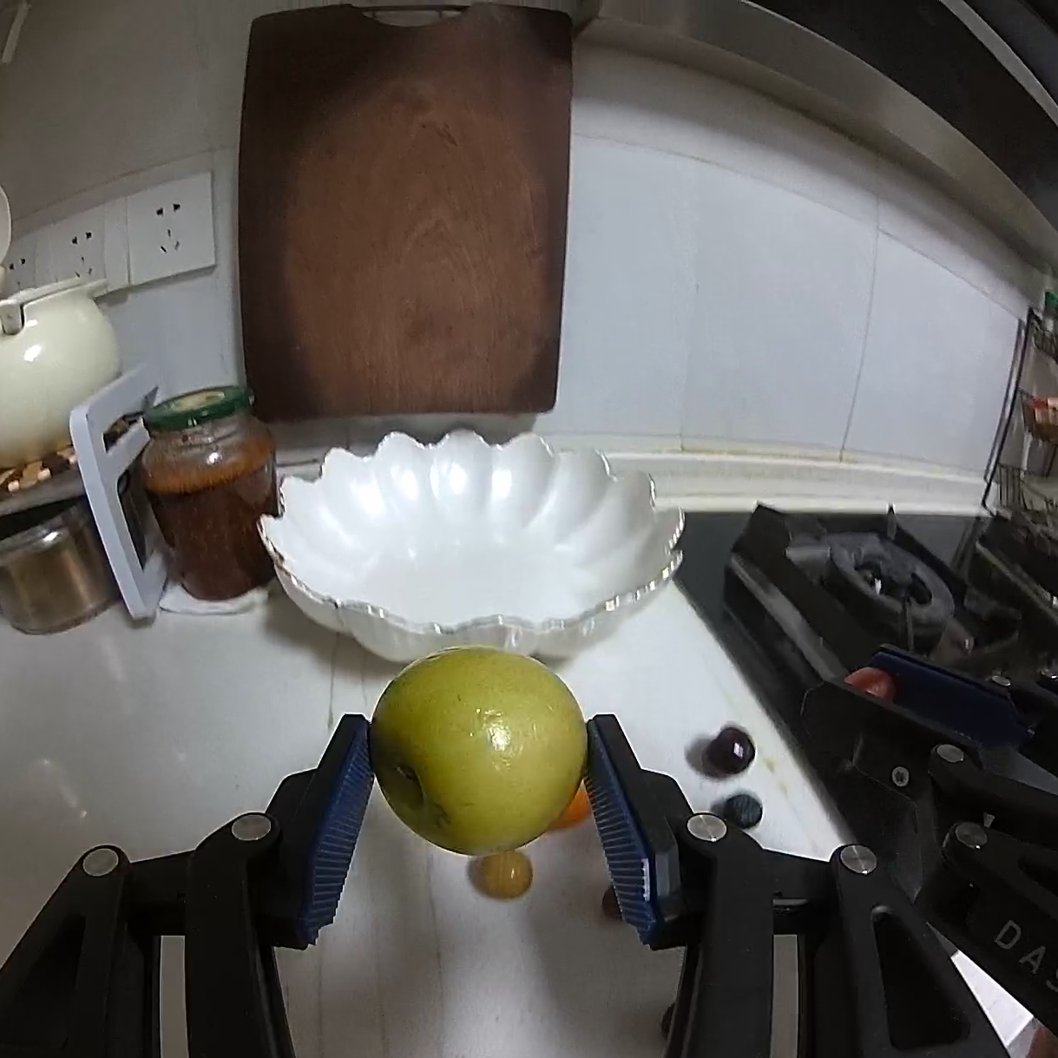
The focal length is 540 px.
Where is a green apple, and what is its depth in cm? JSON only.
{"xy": [476, 742], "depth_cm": 9.7}
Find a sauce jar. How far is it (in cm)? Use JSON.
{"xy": [211, 456], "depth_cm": 31.5}
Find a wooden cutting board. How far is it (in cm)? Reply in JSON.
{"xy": [404, 162], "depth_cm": 31.6}
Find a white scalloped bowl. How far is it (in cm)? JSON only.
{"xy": [413, 550], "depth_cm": 42.3}
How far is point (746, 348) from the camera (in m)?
0.469
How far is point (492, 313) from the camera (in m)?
0.399
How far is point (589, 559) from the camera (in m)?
0.405
